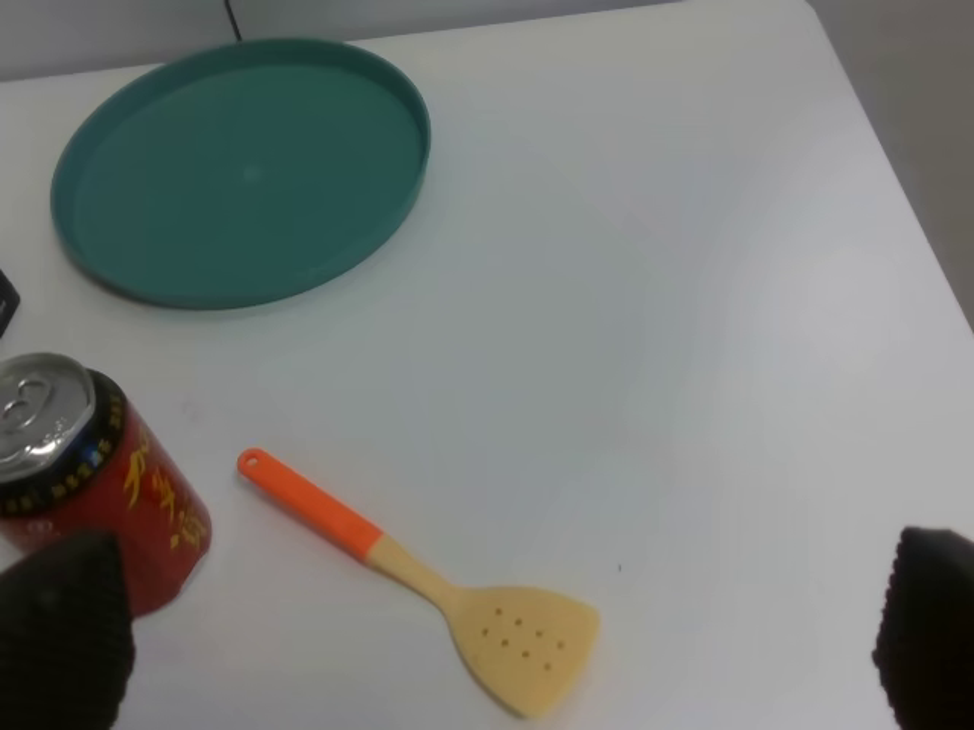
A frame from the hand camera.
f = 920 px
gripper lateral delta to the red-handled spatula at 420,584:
Left by 2.5 centimeters.
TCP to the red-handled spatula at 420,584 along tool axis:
22.8 centimeters.
